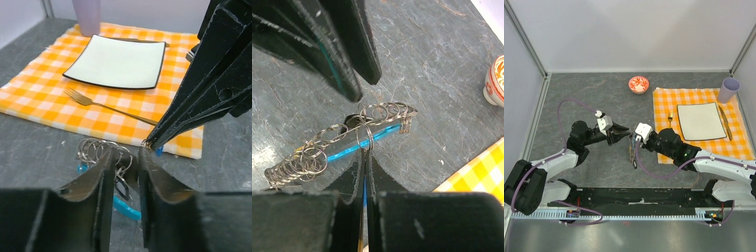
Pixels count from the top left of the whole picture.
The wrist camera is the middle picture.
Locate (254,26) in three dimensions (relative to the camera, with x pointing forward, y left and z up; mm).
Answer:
(115, 71, 58)

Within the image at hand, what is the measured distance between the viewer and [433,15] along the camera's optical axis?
471mm

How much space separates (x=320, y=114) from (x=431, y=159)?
0.189 metres

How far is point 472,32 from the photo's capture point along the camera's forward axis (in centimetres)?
49.8

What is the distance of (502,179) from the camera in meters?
0.365

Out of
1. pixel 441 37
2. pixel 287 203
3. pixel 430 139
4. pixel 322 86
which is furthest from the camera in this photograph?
pixel 441 37

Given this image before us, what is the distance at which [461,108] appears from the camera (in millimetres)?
399

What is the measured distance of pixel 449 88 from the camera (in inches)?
16.00

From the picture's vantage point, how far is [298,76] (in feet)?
1.011

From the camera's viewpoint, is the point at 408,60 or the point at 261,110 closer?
the point at 261,110

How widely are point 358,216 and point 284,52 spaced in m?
0.111

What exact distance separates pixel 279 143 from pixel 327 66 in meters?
0.197

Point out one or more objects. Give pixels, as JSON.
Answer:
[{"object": "thin wire", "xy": [338, 126]}]

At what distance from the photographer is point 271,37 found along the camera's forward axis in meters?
0.118

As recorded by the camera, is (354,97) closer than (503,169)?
Yes

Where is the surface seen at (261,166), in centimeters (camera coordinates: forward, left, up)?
(25.0, 14.7, -5.1)

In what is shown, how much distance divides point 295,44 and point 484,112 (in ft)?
1.314

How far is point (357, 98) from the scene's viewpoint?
122mm
